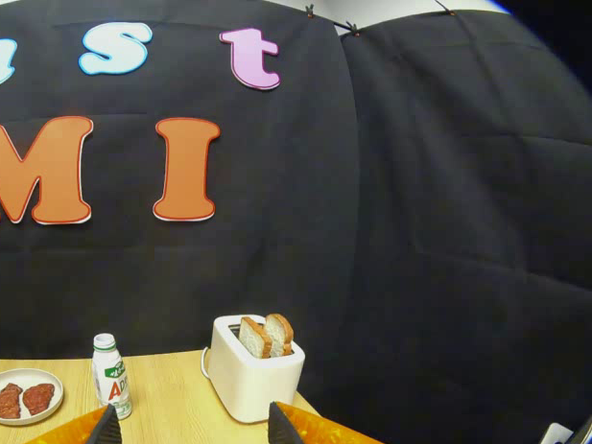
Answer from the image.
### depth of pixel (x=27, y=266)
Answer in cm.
About 51.6 centimetres.

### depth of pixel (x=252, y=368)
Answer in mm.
About 420 millimetres.

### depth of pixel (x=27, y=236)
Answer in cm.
About 51.7 centimetres.

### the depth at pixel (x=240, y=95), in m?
About 0.850 metres.

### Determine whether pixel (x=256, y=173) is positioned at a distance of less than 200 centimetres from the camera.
Yes.

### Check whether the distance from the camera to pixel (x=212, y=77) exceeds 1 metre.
No.

